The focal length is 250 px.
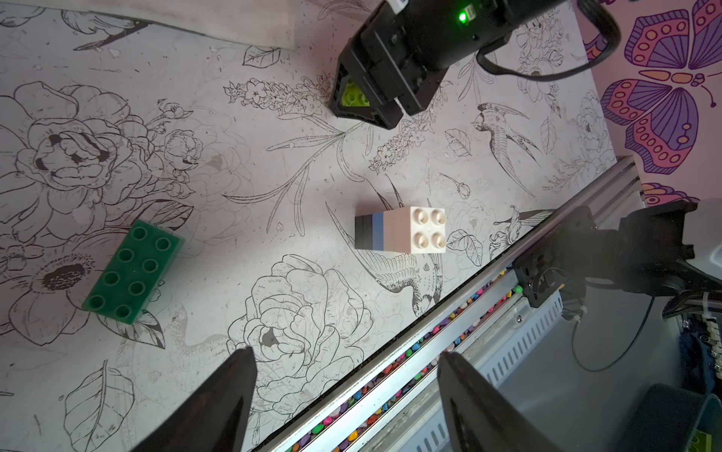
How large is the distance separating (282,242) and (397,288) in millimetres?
134

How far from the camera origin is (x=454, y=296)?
1.038 feet

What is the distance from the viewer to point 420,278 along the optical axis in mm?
293

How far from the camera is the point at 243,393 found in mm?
86

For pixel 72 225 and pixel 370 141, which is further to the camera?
pixel 370 141

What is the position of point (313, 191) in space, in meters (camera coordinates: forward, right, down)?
(0.251, -0.036, -0.029)

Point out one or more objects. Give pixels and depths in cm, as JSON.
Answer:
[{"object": "part-built giraffe", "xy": [402, 234], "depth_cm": 18.7}, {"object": "dark green long brick", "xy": [135, 272], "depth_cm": 17.9}]

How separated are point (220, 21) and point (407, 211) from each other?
0.738 feet

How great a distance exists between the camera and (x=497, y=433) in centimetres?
6.1

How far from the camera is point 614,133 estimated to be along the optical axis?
0.51 m

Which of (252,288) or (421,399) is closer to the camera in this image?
(252,288)

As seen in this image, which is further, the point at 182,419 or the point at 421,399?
the point at 421,399

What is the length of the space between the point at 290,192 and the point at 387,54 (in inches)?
5.32

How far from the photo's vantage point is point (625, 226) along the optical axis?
304mm

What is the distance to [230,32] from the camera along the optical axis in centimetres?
22.5

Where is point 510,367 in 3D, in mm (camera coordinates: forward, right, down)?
(335, 214, 180)

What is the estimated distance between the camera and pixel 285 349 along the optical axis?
232mm

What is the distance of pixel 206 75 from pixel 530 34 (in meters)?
0.48
